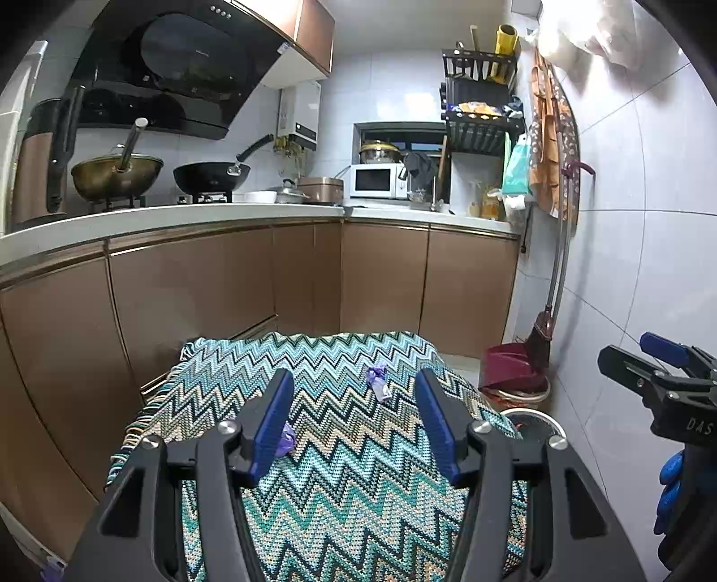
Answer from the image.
Question: From the camera's viewpoint, is the spot at pixel (239, 138) closer in than the spot at pixel (287, 186)? Answer in JSON.
Answer: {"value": true}

Question: Compare the depth of the spot at pixel (508, 280) and the spot at pixel (272, 279). Which is farther? Answer in JSON.
Answer: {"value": "spot at pixel (508, 280)"}

Question: Depth-wise, which is further back, the spot at pixel (450, 237) or the spot at pixel (314, 141)? Answer in JSON.
Answer: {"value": "spot at pixel (314, 141)"}

Question: Tell me how far into the scene the spot at pixel (316, 252) sits, measured from the camera. Report lengths in centimetres. Answer in JSON.
Answer: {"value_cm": 118}

